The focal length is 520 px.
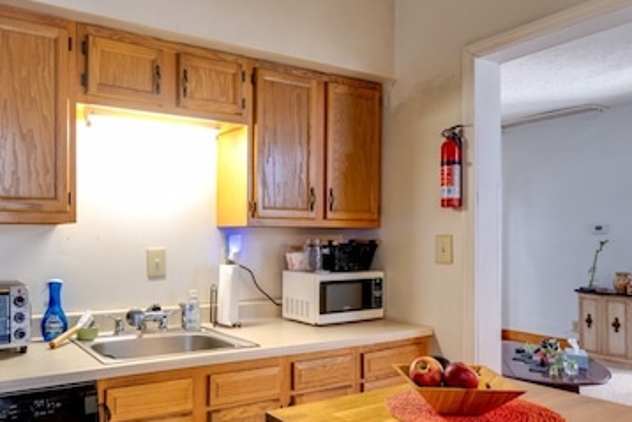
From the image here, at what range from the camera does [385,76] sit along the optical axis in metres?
2.92

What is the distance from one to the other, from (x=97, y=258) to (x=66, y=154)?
545 mm

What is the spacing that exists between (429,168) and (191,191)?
1.19 meters

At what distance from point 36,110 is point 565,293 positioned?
6.09 meters

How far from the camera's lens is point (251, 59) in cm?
250

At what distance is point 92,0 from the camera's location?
195 cm

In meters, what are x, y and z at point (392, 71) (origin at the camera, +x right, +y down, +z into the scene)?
(0.38, -0.73, 2.95)

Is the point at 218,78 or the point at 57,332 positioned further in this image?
the point at 218,78

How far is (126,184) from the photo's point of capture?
7.69 ft

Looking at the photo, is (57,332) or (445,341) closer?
(57,332)

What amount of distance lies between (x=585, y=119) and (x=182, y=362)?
584cm

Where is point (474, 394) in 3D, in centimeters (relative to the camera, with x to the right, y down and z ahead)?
(35, 43, 124)

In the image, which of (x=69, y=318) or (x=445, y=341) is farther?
(x=445, y=341)

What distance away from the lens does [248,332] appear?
237cm

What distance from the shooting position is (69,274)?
2141 millimetres

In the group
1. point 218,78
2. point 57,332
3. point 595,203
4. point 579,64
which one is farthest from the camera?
point 595,203

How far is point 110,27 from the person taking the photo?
2.06 meters

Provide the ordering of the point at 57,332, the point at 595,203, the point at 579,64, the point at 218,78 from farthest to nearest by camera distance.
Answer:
the point at 595,203
the point at 579,64
the point at 218,78
the point at 57,332

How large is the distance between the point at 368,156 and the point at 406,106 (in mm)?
310

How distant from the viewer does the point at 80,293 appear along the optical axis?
7.10 feet

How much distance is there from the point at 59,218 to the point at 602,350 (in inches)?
227

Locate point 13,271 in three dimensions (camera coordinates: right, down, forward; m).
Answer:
(-1.28, 0.25, 1.99)

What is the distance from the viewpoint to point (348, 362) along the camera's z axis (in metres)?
2.31
